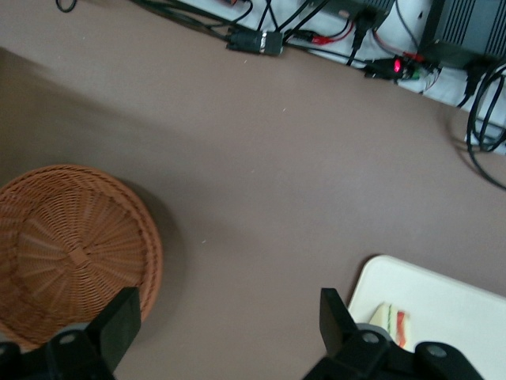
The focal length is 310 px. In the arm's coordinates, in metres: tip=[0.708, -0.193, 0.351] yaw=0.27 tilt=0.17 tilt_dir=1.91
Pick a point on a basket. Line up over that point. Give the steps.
Basket: pixel (71, 253)
Where the gripper would land: (249, 225)
Error right in the picture: about -0.289 m
Error up in the picture: about -0.041 m
Picture right, in the arm's axes = (cos(yaw), sin(yaw)) = (cos(0.27), sin(0.27)) = (0.964, 0.267)
Picture up, in the arm's axes = (-sin(yaw), cos(yaw)) = (-0.267, 0.964)
Move = error right * picture right + error up * picture up = -0.289 * (0.964, 0.267) + (-0.041) * (-0.267, 0.964) = (-0.268, -0.117) m
New position = tip + move = (0.708, -0.193) + (-0.268, -0.117) = (0.440, -0.310) m
Distance to move = sqrt((-0.268)^2 + (-0.117)^2) = 0.292 m
Lined up before moving (within 0.02 m)? 0.292 >= 0.02, so no
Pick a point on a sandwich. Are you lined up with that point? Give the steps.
Sandwich: pixel (395, 324)
Where the gripper would land: (249, 225)
Error right in the picture: about 0.234 m
Error up in the picture: about -0.161 m
Picture right, in the arm's axes = (cos(yaw), sin(yaw)) = (cos(0.27), sin(0.27)) = (0.964, 0.267)
Picture up, in the arm's axes = (-sin(yaw), cos(yaw)) = (-0.267, 0.964)
Move = error right * picture right + error up * picture up = 0.234 * (0.964, 0.267) + (-0.161) * (-0.267, 0.964) = (0.269, -0.093) m
New position = tip + move = (0.708, -0.193) + (0.269, -0.093) = (0.977, -0.286) m
Distance to move = sqrt(0.269^2 + (-0.093)^2) = 0.285 m
Lined up (within 0.02 m)? 0.285 >= 0.02, so no
